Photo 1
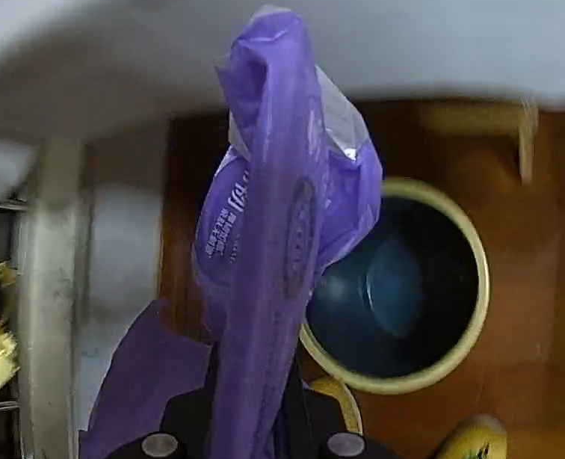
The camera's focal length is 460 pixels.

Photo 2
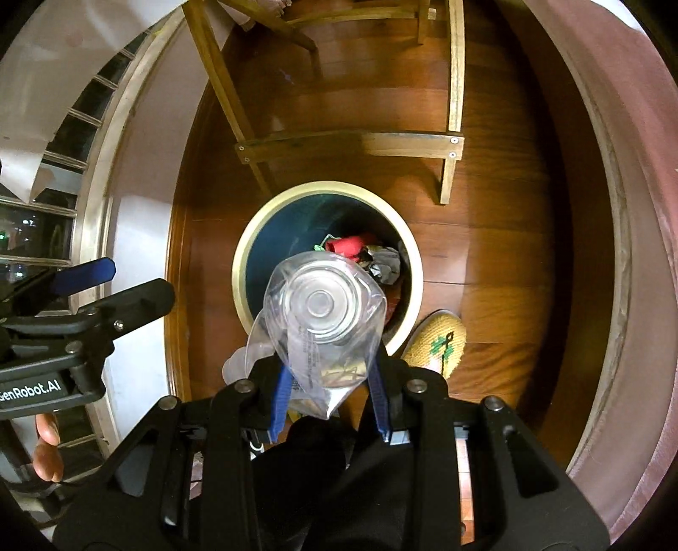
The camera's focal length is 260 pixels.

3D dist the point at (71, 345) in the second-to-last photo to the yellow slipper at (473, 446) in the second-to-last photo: 0.680 m
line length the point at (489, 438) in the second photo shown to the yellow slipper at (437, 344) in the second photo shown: 0.465 m
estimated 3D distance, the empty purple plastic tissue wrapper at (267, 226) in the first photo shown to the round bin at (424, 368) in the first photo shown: 0.517 m
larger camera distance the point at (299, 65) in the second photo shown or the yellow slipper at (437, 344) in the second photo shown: The point at (299, 65) in the second photo shown
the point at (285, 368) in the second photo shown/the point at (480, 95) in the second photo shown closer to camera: The point at (285, 368) in the second photo shown
